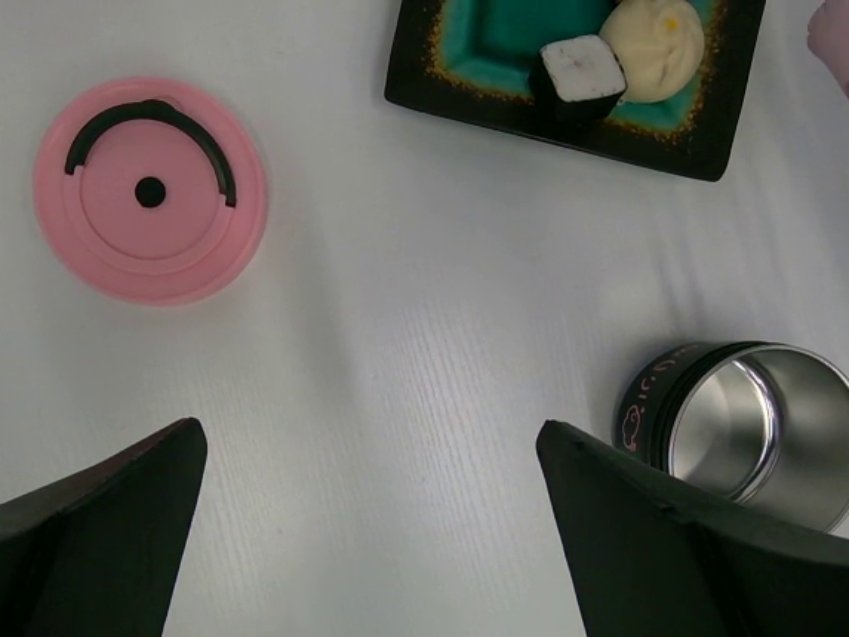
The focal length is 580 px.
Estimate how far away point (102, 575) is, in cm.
9.5
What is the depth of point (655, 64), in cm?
31.1
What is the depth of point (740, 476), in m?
0.36
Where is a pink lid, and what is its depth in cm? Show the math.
Position in the image: (148, 184)
Endpoints: (34, 191), (265, 191)
Span in pixels = 265 - 34 = 231 px
Actual span ≈ 12.2 cm
Depth = focal length × actual span / span in pixels = 580 × 12.2 / 231 = 30.6 cm
